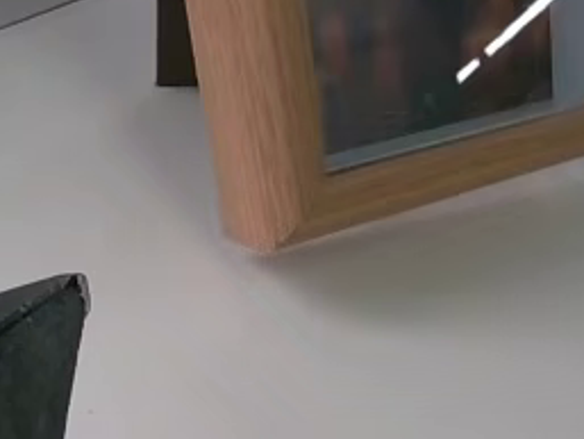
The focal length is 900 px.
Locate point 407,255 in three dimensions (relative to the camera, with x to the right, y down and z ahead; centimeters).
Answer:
(3.3, 1.0, 25.2)

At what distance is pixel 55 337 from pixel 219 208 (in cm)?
14.8

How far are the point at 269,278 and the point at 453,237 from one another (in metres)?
0.057

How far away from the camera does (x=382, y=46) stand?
23.7cm

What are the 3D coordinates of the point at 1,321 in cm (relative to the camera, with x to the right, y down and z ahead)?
(-2.6, 0.9, 8.0)

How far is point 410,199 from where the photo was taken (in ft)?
0.800

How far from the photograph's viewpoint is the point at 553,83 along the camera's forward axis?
26.1 centimetres

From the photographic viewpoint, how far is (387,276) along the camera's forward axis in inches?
9.69

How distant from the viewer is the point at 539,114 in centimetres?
26.0

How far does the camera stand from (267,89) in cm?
21.8

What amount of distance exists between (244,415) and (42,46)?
0.519 ft

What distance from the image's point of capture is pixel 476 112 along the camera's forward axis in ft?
0.829

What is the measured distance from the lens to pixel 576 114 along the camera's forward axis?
0.263m

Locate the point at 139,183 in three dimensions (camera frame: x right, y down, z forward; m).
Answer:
(-0.044, -0.010, 0.261)

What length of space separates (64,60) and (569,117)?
0.162 m

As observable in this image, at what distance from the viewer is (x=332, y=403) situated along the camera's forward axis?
212 mm
